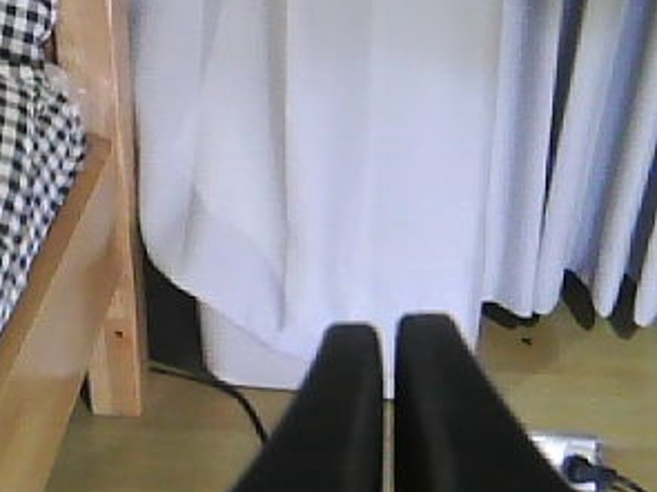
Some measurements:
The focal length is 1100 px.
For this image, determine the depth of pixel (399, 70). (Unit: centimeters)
It's 119 centimeters away.

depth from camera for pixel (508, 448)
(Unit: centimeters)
About 9 centimeters.

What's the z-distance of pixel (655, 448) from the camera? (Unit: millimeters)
I'd say 1396 millimeters.

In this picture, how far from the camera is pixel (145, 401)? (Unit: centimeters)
About 143 centimeters from the camera.

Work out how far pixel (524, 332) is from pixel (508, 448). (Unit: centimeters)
Close to 150 centimeters.

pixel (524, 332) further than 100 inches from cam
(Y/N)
N

